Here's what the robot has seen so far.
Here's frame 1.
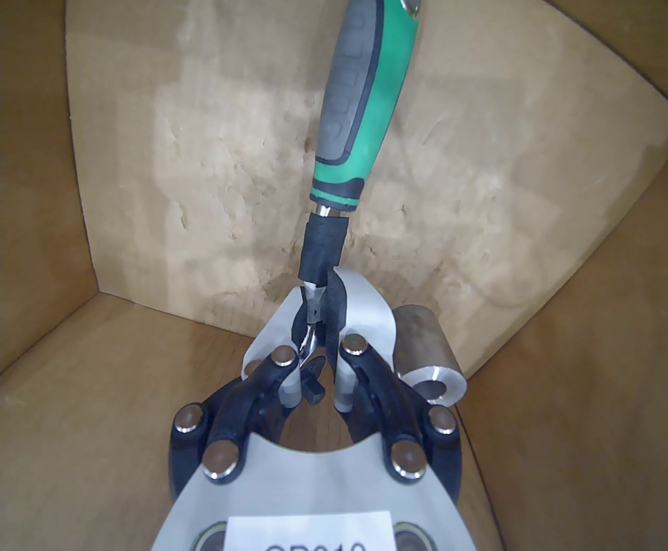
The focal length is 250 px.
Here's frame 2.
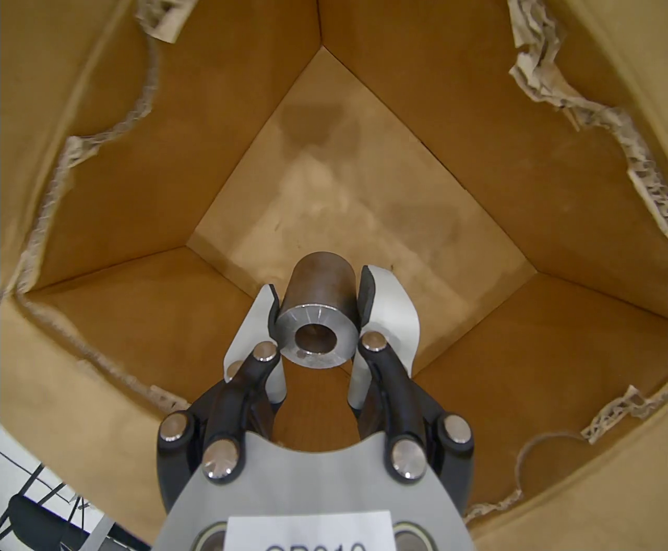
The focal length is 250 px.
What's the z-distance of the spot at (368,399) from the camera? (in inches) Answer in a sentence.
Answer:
From the viewpoint of this photo, the spot at (368,399) is 3.4 inches away.
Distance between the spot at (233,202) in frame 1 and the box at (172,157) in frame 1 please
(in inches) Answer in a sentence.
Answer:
The Euclidean distance from the spot at (233,202) in frame 1 to the box at (172,157) in frame 1 measures 1.7 inches.
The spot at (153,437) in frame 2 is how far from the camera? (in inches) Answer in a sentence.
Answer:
As far as I can tell, the spot at (153,437) in frame 2 is 5.4 inches from the camera.
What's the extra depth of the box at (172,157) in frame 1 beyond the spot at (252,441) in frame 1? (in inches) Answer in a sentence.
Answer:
The difference in camera distance, the box at (172,157) in frame 1 minus the spot at (252,441) in frame 1, is 3.1 inches.
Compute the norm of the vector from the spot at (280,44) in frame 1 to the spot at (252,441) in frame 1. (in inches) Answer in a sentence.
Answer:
Measured in 3D, the distance from the spot at (280,44) in frame 1 to the spot at (252,441) in frame 1 is 6.1 inches.
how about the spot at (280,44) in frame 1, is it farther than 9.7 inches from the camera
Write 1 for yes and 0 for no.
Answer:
0
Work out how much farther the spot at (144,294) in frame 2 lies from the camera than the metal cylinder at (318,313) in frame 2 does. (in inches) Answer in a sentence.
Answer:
From the viewpoint, the spot at (144,294) in frame 2 is farther than the metal cylinder at (318,313) in frame 2 by approximately 3.3 inches.
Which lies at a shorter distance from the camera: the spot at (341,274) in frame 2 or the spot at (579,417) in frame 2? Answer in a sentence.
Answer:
Comparing the spot at (341,274) in frame 2 with the spot at (579,417) in frame 2, the nearer to the camera is the spot at (341,274) in frame 2.
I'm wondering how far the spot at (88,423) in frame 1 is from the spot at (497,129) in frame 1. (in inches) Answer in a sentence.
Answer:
The distance separating the spot at (497,129) in frame 1 and the spot at (88,423) in frame 1 is roughly 10.9 inches.
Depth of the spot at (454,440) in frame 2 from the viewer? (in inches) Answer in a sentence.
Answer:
The spot at (454,440) in frame 2 lies at roughly 2.7 inches from the camera.
